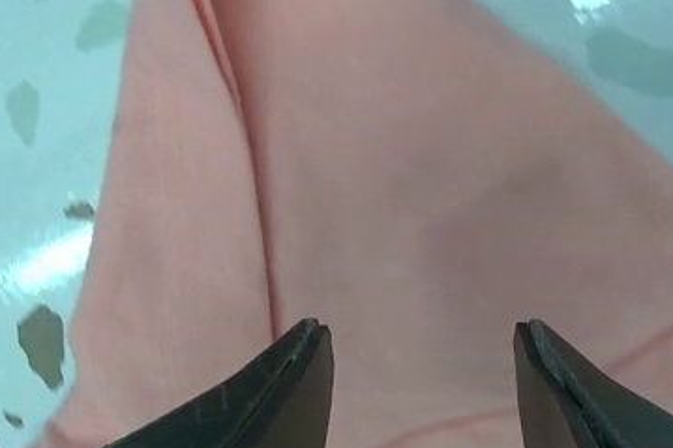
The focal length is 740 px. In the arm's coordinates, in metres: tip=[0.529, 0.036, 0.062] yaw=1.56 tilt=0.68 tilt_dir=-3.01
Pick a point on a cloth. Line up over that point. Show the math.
Cloth: pixel (343, 150)
Where the gripper would land: (441, 285)
Offset right in the picture ≈ -0.024 m
Offset up in the picture ≈ 0.035 m
Picture right, in the arm's axes = (cos(yaw), sin(yaw)) = (cos(1.56), sin(1.56)) = (0.011, 1.000)
Picture up, in the arm's axes = (-sin(yaw), cos(yaw)) = (-1.000, 0.011)
Move = offset right × picture right + offset up × picture up = -0.024 × (0.011, 1.000) + 0.035 × (-1.000, 0.011) = (-0.035, -0.024) m
Goal = tip + move = (0.529, 0.036) + (-0.035, -0.024) = (0.494, 0.012) m
Distance to move = √((-0.035)² + (-0.024)²) = 0.042 m
Already lined up (within 0.02 m)? 0.042 ≥ 0.02, so no
